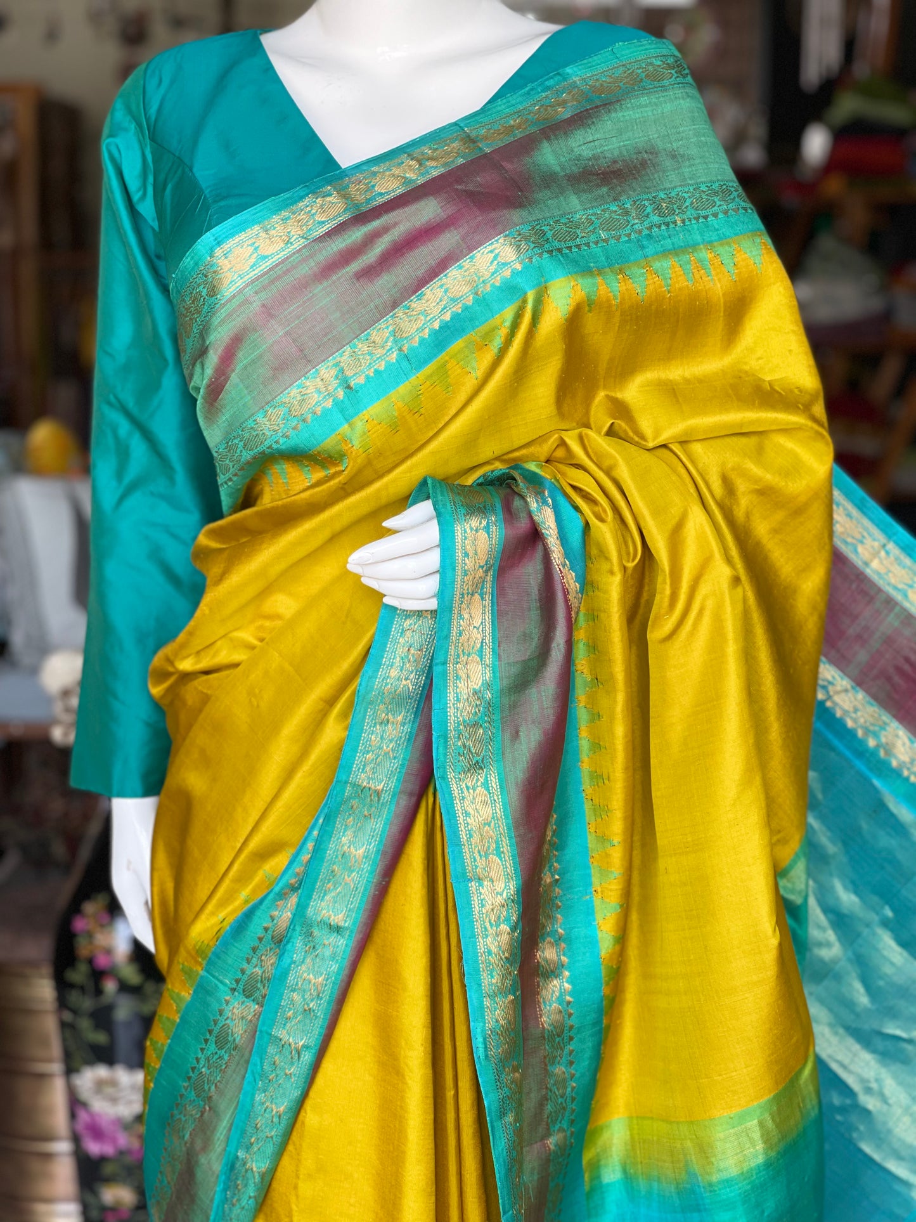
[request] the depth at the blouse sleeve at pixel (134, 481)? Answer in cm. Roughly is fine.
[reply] 138 cm
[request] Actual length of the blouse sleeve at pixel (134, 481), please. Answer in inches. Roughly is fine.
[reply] 20 in
